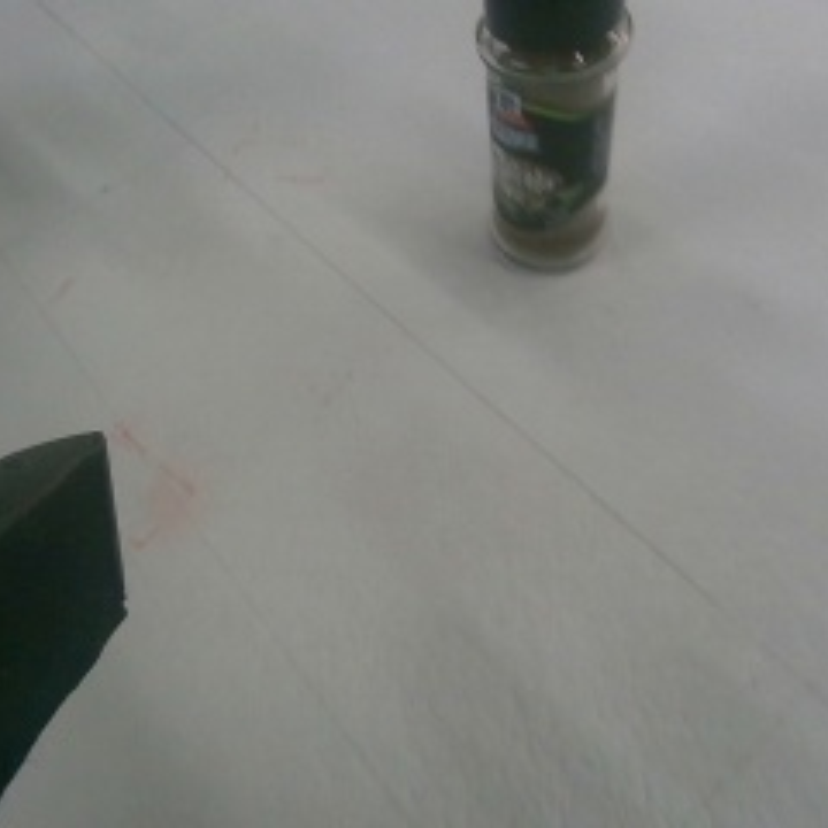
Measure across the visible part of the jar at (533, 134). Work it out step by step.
Physical size ≈ 3.6 cm
Edges: (488, 134), (612, 134)
Apparent size = 612 - 488 = 124 px
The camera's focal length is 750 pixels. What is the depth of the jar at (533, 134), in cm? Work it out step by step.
Depth = focal length × physical size / apparent size = 750 × 3.6 / 124 = 21.8 cm
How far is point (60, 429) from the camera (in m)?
0.248
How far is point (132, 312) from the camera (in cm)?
27.2
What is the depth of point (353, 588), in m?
0.207
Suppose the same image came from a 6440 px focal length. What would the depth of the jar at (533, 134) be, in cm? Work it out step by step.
Depth = focal length × physical size / apparent size = 6440 × 3.6 / 124 = 187.0 cm
